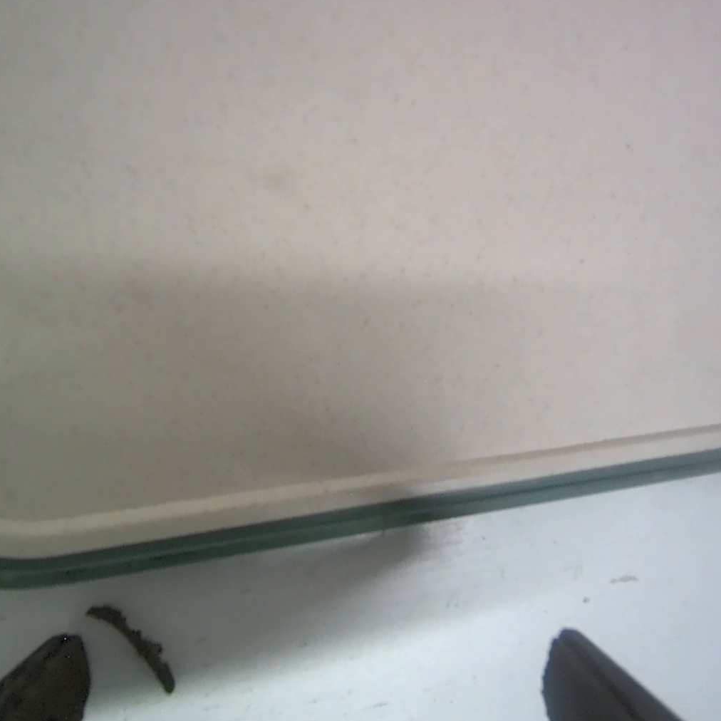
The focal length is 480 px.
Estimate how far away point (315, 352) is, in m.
0.10
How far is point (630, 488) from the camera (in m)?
0.13
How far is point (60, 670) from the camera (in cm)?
8.5
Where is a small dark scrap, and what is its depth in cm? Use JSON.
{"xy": [139, 643], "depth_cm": 9.9}
